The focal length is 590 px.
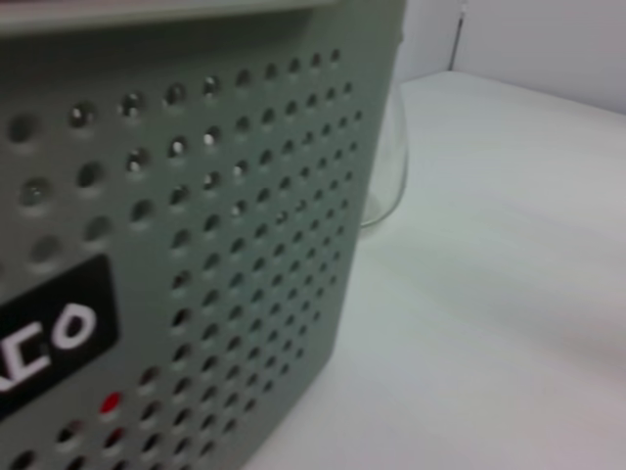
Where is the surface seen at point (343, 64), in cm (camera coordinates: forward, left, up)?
(16.4, -1.0, 4.8)

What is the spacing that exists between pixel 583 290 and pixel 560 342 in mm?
63

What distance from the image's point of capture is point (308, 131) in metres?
0.159

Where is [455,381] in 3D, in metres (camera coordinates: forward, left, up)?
(0.266, -0.066, -0.063)

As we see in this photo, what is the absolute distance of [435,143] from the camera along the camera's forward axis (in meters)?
0.558

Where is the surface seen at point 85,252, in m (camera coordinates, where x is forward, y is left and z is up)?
(0.105, 0.039, -0.002)

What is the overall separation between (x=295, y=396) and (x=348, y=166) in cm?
9.1

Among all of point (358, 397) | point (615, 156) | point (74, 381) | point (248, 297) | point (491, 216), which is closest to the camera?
point (74, 381)

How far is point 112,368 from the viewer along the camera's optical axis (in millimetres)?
121

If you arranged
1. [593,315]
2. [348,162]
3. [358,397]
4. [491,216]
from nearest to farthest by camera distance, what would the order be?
[348,162], [358,397], [593,315], [491,216]

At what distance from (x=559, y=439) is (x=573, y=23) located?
0.653 m

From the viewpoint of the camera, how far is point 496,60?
0.810 meters

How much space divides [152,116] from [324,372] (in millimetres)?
177

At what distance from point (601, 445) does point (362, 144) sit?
0.521 feet

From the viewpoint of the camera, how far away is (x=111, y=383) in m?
0.122

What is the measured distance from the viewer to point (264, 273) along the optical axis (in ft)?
0.540

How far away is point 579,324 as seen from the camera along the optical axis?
31.7 cm

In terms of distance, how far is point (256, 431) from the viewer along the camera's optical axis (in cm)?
19.9

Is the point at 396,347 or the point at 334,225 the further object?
the point at 396,347

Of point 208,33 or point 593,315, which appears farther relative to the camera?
point 593,315

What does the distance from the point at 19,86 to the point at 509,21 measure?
808 millimetres

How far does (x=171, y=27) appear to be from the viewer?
0.103 metres

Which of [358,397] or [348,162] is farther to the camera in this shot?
[358,397]
